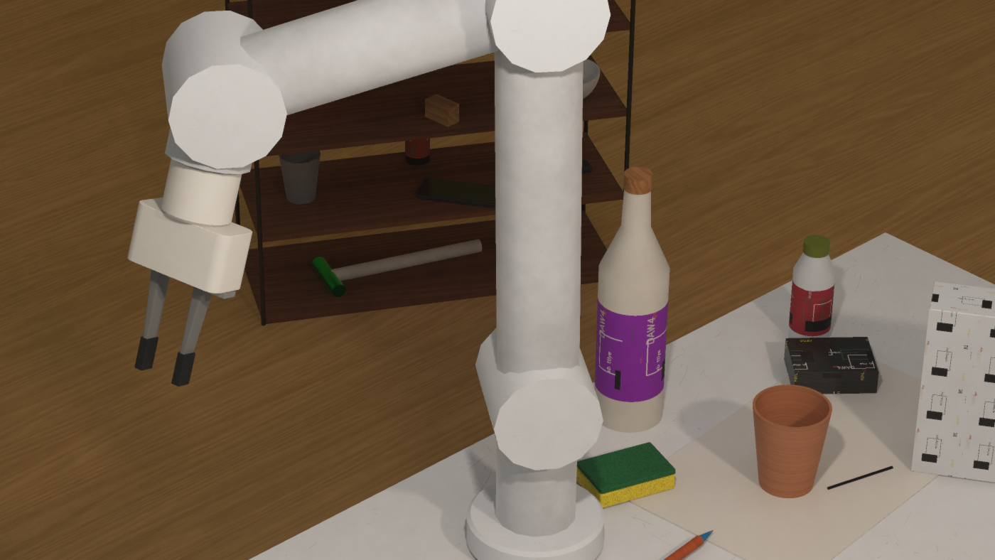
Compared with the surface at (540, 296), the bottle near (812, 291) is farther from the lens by 0.48 m.
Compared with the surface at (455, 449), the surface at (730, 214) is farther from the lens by 0.70 m.
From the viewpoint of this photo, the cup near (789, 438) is 2.64 m away.
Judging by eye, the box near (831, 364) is 2.86 m from the camera.
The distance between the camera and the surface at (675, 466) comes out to 2.74 m.
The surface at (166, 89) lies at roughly 2.36 m from the camera.
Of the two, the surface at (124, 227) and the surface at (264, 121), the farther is the surface at (124, 227).
